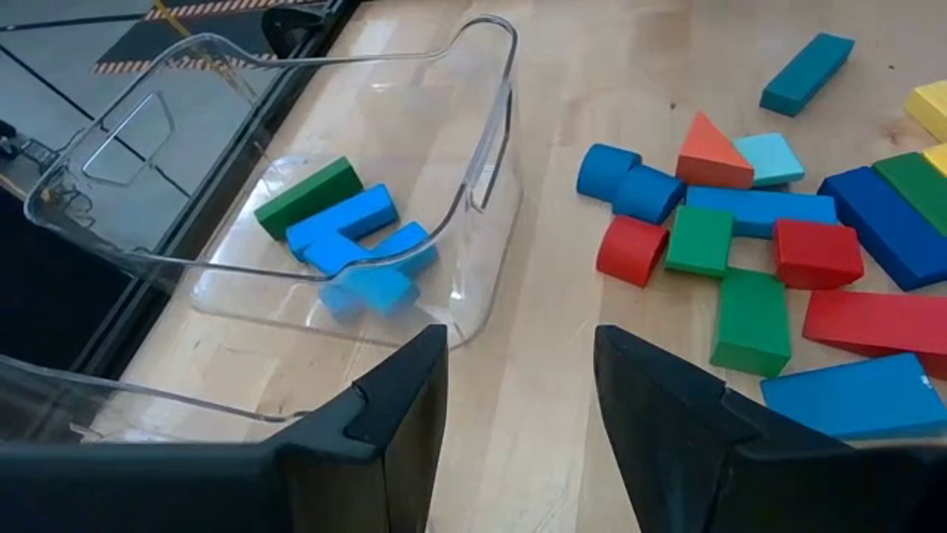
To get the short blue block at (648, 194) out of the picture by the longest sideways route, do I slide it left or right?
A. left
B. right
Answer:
A
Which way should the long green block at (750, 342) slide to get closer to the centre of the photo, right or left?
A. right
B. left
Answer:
B
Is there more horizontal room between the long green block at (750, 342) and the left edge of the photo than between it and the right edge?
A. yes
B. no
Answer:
A
